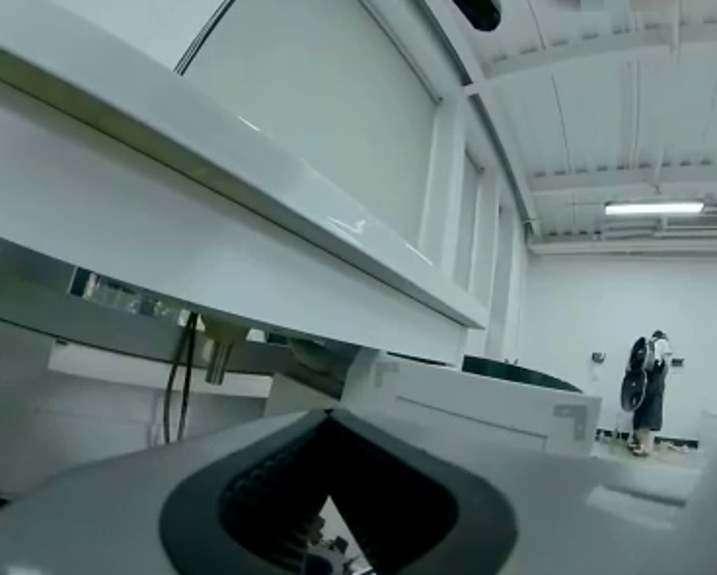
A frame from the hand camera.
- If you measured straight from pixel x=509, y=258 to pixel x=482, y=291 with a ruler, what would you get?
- 116.0 centimetres
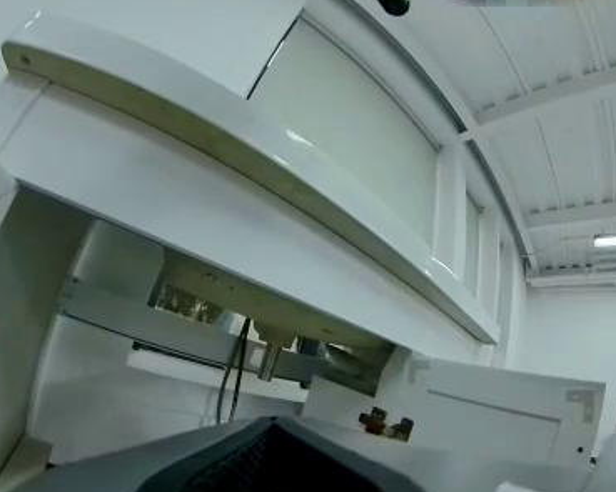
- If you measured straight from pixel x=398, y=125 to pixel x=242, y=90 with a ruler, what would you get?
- 138.4 centimetres
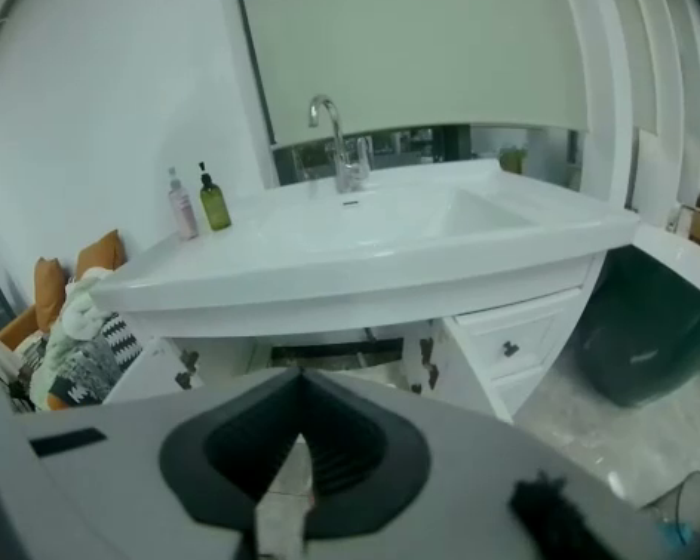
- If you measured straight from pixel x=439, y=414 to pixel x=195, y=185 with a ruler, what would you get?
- 84.9 centimetres
